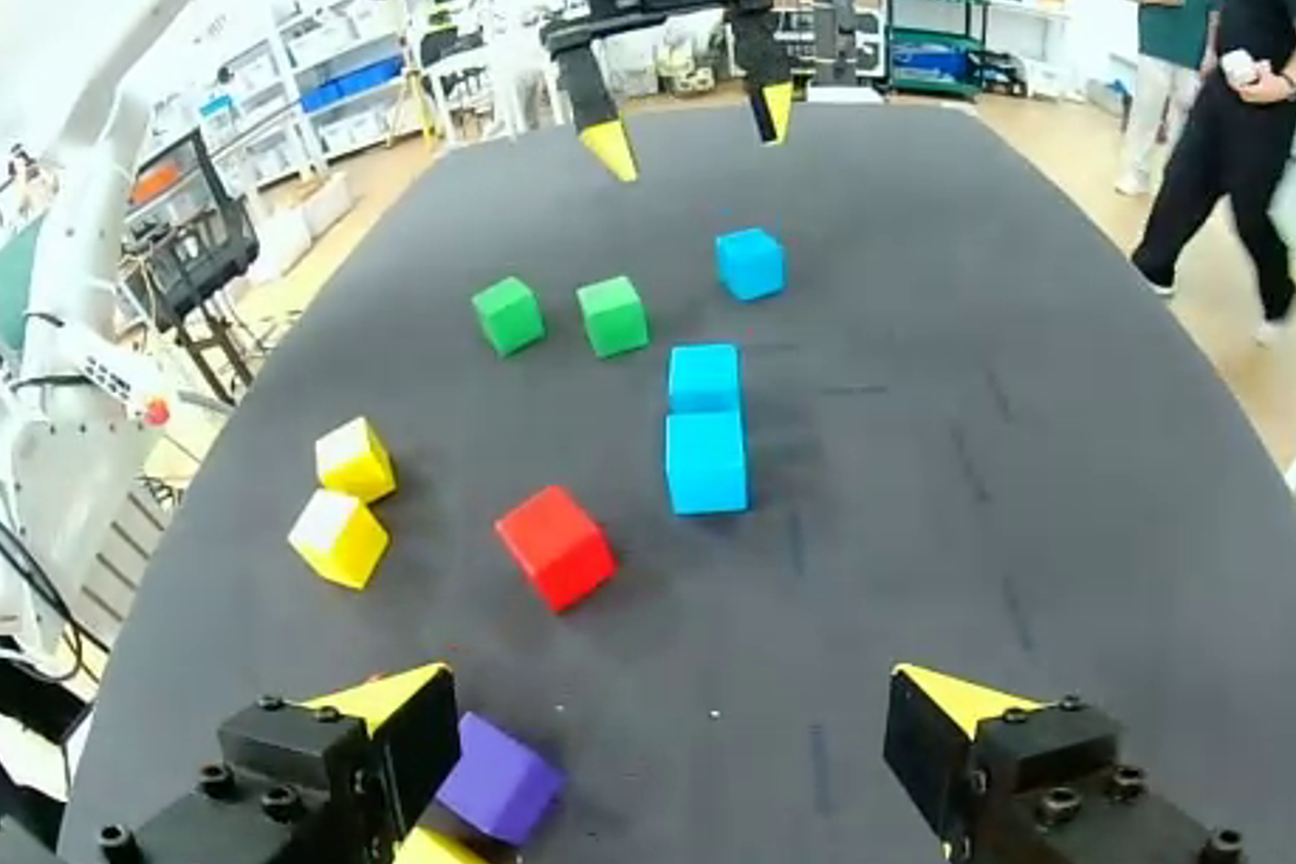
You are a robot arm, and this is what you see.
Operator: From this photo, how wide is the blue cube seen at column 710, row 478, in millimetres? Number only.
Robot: 29
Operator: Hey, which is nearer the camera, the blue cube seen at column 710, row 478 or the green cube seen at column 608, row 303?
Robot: blue cube
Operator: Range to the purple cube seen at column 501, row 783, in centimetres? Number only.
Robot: 15.1
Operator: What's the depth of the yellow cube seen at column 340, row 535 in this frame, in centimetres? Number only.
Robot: 22.0
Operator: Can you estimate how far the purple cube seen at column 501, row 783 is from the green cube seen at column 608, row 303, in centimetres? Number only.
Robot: 23.9
